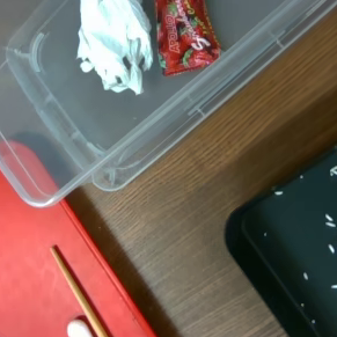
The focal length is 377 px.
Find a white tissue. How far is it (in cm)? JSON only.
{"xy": [114, 28], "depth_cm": 31.7}
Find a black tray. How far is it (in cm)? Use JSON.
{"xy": [281, 236], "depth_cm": 30.5}
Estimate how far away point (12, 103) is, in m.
0.335
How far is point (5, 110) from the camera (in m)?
0.308
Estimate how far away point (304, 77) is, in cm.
30.2
